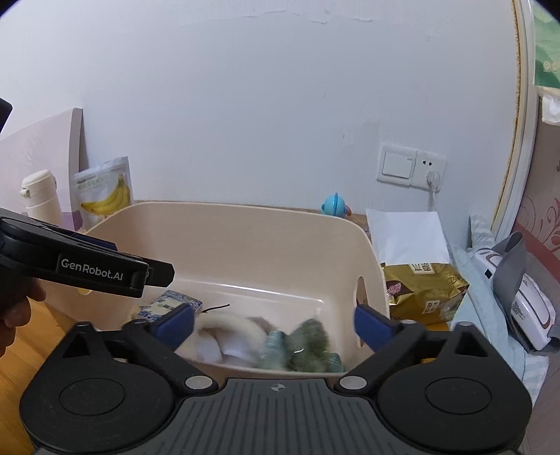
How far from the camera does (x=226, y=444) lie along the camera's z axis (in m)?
0.038

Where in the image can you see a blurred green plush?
(308,345)

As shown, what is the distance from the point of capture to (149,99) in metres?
0.487

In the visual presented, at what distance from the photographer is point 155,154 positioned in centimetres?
55.6

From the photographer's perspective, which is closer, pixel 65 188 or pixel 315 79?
pixel 315 79

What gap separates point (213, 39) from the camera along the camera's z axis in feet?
1.353

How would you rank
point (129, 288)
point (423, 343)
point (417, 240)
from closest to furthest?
point (423, 343) → point (129, 288) → point (417, 240)

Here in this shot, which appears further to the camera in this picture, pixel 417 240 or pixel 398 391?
pixel 417 240

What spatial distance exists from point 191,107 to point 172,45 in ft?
0.550

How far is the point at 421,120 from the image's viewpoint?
1.504 feet

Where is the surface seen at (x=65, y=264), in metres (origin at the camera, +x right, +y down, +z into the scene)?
(-0.107, 0.009, 0.100)

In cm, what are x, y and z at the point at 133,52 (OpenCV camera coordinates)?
(-34.4, -46.1, 42.0)

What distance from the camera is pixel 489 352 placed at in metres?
0.060

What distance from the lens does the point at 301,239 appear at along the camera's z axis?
0.296m

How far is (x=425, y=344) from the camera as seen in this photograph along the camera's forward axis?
0.255 feet

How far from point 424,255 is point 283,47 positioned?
0.465 meters

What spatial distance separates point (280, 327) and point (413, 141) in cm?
48.1

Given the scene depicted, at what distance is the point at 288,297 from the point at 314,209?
316 millimetres
